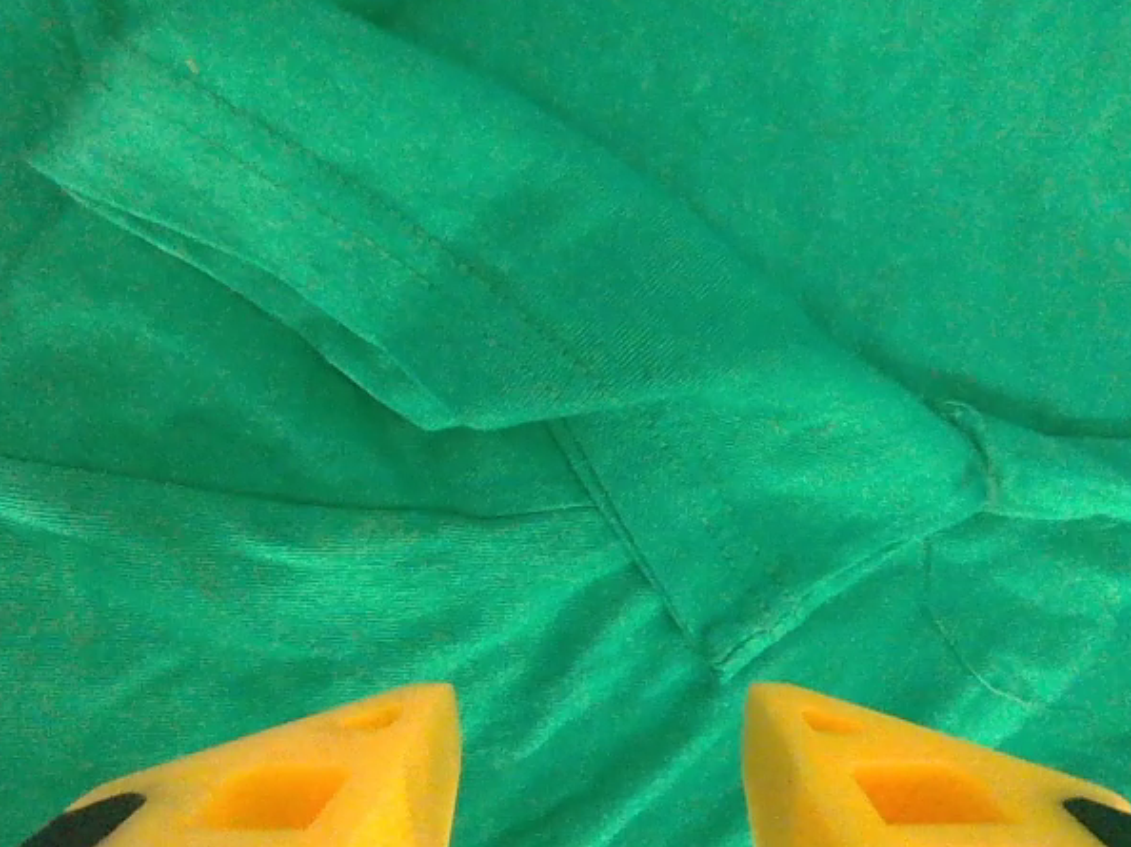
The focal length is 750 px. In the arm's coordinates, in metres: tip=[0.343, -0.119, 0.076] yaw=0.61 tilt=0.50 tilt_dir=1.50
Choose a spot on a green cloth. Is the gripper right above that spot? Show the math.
Green cloth: pixel (604, 358)
Going straight down, the gripper lands at: (510, 610)
Gap right in the image ~ 0.019 m
Gap up in the image ~ 0.049 m
Image right, in the arm's axes = (cos(yaw), sin(yaw)) = (cos(0.61), sin(0.61)) = (0.820, 0.573)
Image up, in the arm's axes = (-sin(yaw), cos(yaw)) = (-0.573, 0.820)
Move = gap right * image right + gap up * image up = 0.019 * (0.820, 0.573) + 0.049 * (-0.573, 0.820) = (-0.012, 0.051) m
Goal = tip + move = (0.343, -0.119) + (-0.012, 0.051) = (0.331, -0.068) m
Distance to move = sqrt((-0.012)**2 + 0.051**2) = 0.052 m
Lined up (within 0.02 m)? 0.052 >= 0.02, so no
